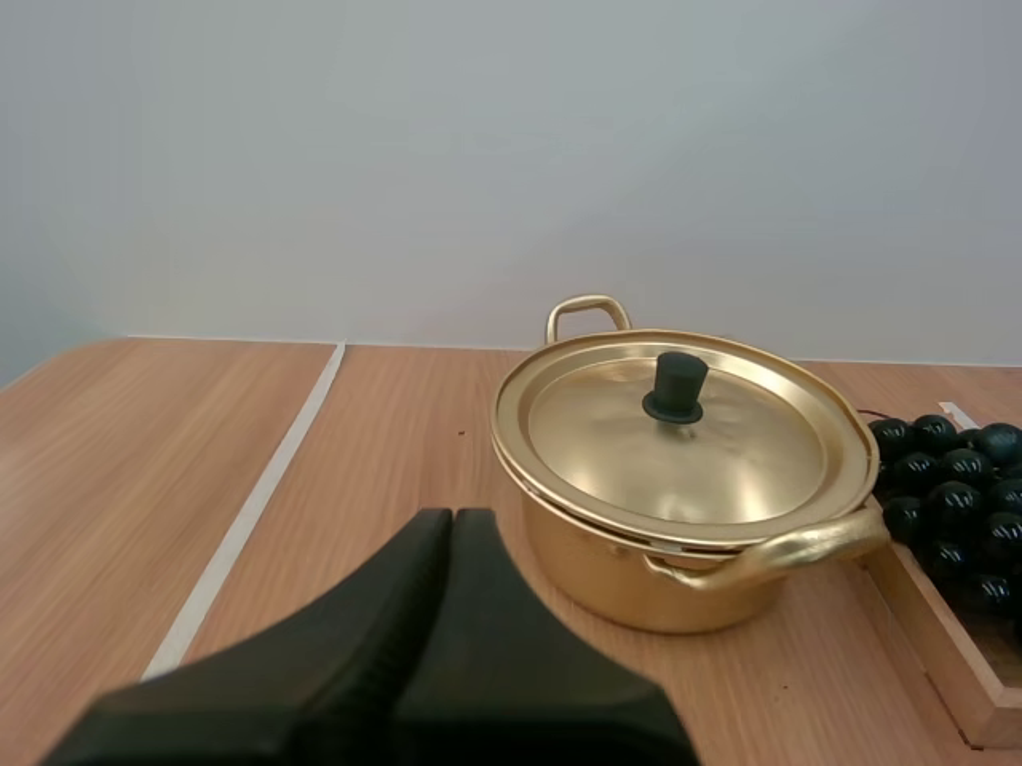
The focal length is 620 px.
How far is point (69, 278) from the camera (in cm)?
47.7
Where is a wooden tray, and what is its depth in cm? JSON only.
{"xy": [970, 658], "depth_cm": 23.6}
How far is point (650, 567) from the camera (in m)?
0.230
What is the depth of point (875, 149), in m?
0.413
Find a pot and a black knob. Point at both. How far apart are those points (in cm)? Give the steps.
Pot: pixel (690, 469), depth: about 25.2 cm
Black knob: pixel (673, 402), depth: about 27.4 cm
Difference in the image plane: about 2.6 cm
Depth difference = 27.4 - 25.2 = 2.2 cm
Distance = sqrt(difference in the image plane^2 + depth difference^2) = sqrt(2.6^2 + 2.2^2) = 3.4 cm
